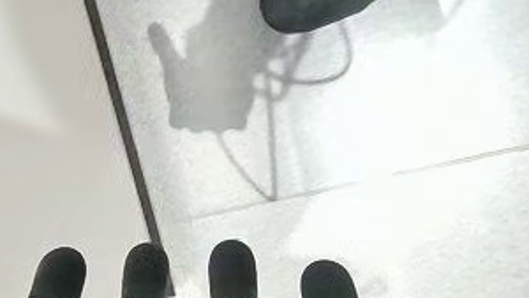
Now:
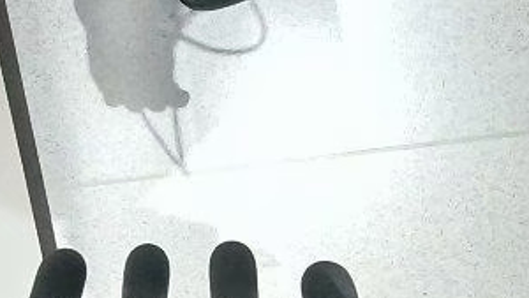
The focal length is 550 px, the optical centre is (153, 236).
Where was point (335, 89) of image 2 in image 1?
[438, 97]
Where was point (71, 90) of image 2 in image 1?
[174, 131]
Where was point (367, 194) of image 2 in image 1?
[485, 199]
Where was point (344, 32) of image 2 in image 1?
[441, 41]
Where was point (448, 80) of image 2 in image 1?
out of view
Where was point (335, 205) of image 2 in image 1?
[451, 213]
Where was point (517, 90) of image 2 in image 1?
out of view
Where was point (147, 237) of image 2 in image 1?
hidden
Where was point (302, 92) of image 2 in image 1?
[402, 105]
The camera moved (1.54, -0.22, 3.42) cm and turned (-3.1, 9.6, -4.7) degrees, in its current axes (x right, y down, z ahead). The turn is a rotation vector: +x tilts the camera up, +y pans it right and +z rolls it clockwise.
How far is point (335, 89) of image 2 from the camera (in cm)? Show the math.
Match in image 1: (438, 97)
Lens distortion: too large to triangulate
Estimated depth: about 52.7 cm
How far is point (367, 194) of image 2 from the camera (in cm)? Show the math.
Match in image 1: (485, 199)
Lens distortion: too large to triangulate
Estimated depth: about 54.7 cm
